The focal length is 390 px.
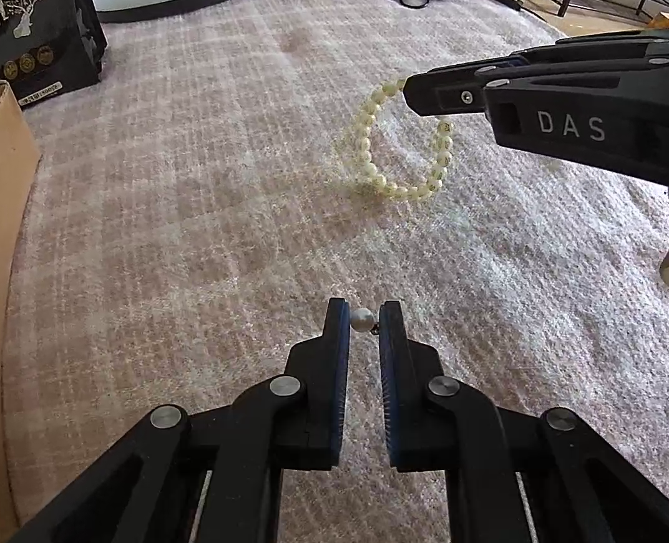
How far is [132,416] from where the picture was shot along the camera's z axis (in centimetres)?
13.7

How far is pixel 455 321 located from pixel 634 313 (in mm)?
115

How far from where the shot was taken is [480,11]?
14.01 inches

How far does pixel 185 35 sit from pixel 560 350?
14.75 inches

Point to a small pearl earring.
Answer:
[364, 320]

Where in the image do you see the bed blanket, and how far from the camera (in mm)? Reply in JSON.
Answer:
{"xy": [234, 207], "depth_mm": 191}

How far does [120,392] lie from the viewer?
0.141m

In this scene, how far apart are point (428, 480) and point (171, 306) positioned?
0.428 ft

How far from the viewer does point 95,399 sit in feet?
0.451

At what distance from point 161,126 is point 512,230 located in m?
0.225

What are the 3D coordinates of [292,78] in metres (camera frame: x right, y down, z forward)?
(-0.032, -0.138, 0.252)

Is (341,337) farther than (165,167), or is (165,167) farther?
(165,167)

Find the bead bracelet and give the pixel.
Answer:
[401,145]

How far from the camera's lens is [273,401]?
0.247 ft

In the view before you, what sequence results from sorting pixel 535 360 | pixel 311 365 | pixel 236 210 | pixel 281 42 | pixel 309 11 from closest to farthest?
pixel 311 365 < pixel 535 360 < pixel 236 210 < pixel 281 42 < pixel 309 11

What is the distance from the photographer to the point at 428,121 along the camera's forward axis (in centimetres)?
23.5

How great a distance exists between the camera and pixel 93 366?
144mm

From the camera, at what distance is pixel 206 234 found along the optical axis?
18.2cm

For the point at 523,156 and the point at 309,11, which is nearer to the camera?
the point at 523,156

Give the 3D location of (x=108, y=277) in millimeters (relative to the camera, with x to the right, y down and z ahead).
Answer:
(-111, 7, 167)
